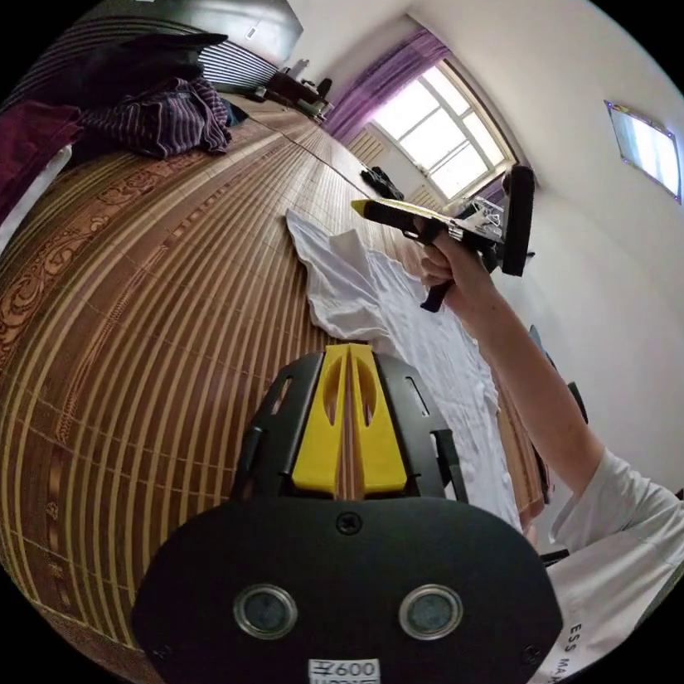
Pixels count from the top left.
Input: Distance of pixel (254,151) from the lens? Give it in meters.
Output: 0.782
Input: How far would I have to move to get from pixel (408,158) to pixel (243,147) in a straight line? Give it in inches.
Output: 282.9
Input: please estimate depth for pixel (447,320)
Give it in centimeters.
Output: 133.5
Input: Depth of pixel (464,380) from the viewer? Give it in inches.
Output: 43.4
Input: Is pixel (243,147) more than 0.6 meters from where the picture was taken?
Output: yes
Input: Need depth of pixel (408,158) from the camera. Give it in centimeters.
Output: 559.0
